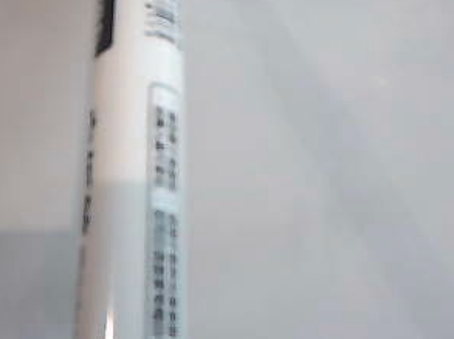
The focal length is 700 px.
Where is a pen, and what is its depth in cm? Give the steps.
Location: (135, 143)
Edges: (87, 161), (185, 161)
Size in the image = 185 - 87 = 98 px
Actual size ≈ 1.5 cm
Depth = focal length * actual size / size in the image = 700 * 1.5 / 98 = 10.7 cm
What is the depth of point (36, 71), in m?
0.18
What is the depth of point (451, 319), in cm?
19.6
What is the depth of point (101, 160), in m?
0.10
